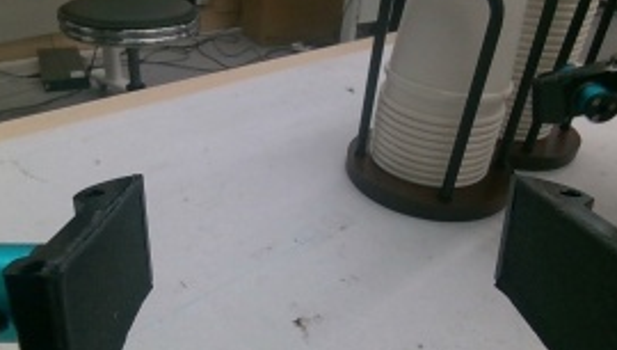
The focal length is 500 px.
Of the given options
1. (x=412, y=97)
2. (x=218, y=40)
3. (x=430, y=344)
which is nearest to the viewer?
(x=430, y=344)

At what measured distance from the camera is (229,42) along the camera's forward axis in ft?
8.810

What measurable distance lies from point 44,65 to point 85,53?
0.198 m

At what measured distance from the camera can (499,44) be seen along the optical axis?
10.39 inches

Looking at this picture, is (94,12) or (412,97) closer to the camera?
(412,97)

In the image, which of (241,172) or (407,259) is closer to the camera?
(407,259)

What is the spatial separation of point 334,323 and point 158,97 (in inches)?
10.81

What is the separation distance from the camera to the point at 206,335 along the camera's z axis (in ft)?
0.662

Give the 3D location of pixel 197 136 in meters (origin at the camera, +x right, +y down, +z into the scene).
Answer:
(-0.080, -0.028, 0.357)

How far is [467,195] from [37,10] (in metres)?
1.767

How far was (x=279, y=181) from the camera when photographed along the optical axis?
0.313 metres

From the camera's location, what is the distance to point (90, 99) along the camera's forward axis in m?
1.891

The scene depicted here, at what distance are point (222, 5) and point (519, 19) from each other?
2714mm

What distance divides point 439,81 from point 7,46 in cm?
232.6

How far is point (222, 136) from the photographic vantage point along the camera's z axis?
36.0cm

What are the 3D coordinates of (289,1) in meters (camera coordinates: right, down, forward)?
(-0.104, -0.893, 2.602)

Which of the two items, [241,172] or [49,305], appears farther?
[241,172]

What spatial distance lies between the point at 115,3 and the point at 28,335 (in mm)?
1248

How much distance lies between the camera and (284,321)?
213mm

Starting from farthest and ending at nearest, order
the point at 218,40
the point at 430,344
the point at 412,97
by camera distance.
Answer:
the point at 218,40, the point at 412,97, the point at 430,344

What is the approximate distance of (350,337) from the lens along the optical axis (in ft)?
0.684

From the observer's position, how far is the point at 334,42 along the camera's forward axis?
2.738 m

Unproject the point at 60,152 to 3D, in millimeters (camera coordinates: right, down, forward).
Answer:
(-165, -15, 321)
